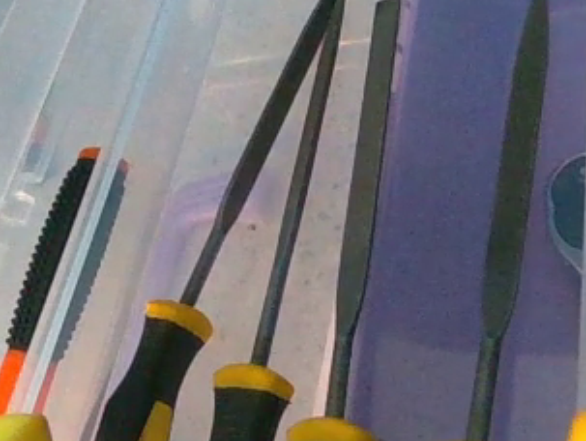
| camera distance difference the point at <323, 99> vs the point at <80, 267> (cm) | 5.5 |
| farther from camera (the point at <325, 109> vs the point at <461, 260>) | point at <325, 109> |
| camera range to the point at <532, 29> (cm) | 17.6 |
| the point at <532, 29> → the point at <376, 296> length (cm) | 7.4 |
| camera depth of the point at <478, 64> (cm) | 18.1 |
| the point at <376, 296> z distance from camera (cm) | 16.6 |
